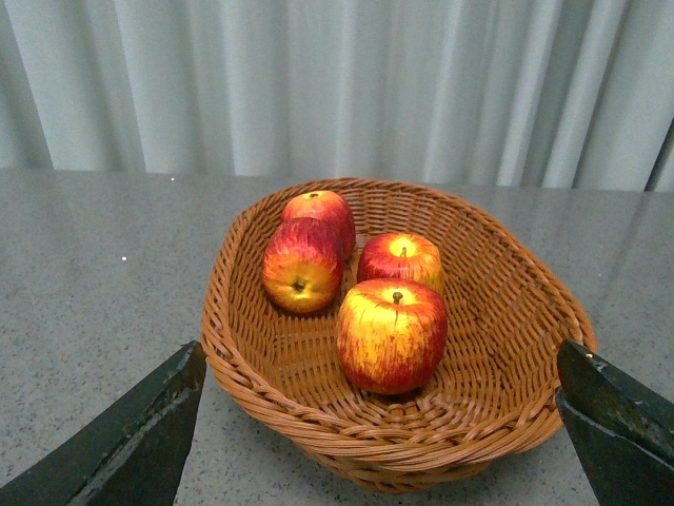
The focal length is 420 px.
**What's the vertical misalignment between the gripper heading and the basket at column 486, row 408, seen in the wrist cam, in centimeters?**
down 14.3 cm

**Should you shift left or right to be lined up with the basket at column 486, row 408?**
right

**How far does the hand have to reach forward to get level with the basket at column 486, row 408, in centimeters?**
10.3 cm

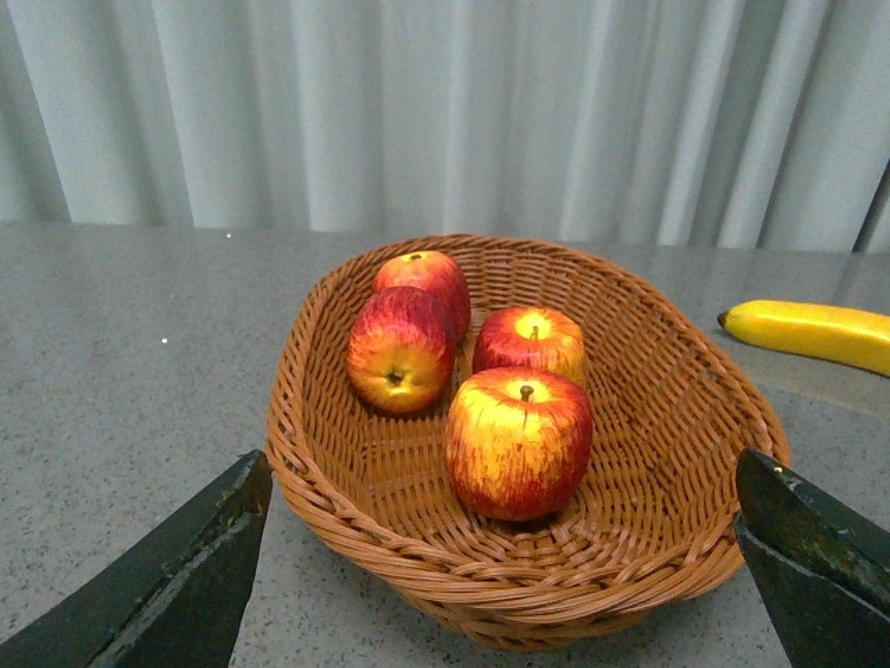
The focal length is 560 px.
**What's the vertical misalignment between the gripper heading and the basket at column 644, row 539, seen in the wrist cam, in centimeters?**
down 14.2 cm

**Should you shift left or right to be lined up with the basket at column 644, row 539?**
right

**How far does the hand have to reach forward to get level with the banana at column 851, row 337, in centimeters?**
28.5 cm

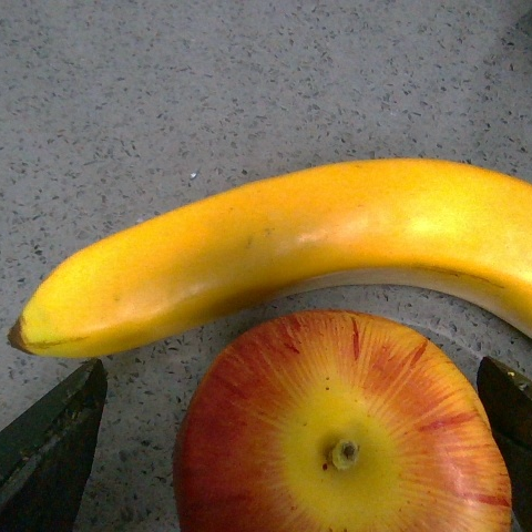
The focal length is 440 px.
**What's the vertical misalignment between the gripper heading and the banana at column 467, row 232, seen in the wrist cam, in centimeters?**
up 2.1 cm

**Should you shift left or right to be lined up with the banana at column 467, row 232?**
right

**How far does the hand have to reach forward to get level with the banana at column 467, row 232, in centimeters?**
2.7 cm

